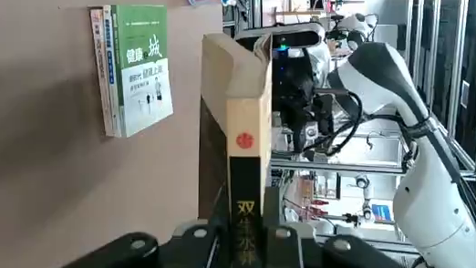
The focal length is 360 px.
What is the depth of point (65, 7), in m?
0.541
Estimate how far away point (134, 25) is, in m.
0.649
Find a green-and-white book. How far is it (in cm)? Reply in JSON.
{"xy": [139, 25], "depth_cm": 66.5}
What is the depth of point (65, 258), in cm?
55.6
